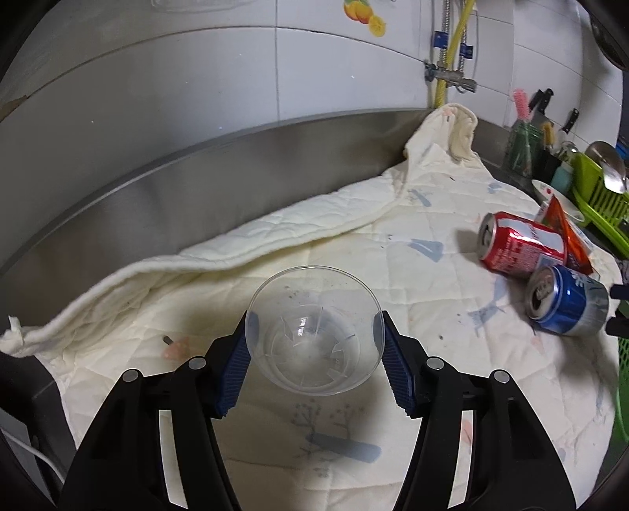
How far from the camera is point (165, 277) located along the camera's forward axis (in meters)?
0.171

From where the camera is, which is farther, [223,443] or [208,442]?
[223,443]

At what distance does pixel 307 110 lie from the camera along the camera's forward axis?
0.240 meters

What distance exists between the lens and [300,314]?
0.393 feet

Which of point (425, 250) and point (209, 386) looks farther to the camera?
point (425, 250)

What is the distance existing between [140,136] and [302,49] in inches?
7.15

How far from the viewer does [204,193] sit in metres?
0.186

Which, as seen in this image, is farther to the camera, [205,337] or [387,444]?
[205,337]

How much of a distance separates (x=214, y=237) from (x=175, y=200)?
56 mm

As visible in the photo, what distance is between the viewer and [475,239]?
26.2cm

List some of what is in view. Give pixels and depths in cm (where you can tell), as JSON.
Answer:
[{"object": "clear plastic cup", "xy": [315, 330]}, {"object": "quilted cloth", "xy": [354, 252], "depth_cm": 24.0}, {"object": "steel backsplash", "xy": [197, 173], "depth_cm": 17.3}]

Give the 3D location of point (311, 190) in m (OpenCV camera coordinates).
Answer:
(-0.006, -0.074, 0.278)

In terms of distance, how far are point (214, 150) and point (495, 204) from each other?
1.405ft

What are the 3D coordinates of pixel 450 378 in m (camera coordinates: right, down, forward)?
(0.044, 0.041, 0.063)

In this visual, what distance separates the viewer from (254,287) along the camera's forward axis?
8.12 inches

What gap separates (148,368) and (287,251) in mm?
167

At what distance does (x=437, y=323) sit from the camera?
0.586 feet

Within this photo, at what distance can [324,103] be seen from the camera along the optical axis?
0.820 ft
